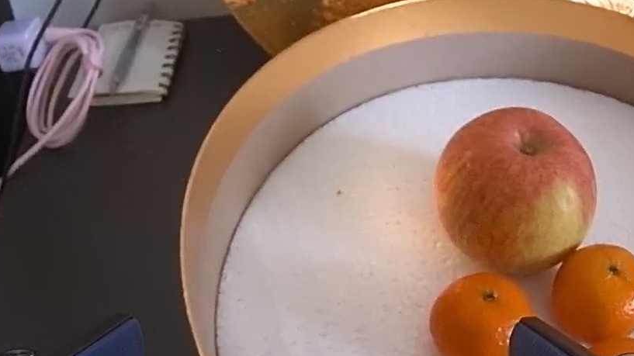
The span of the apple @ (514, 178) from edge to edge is 7.5cm.
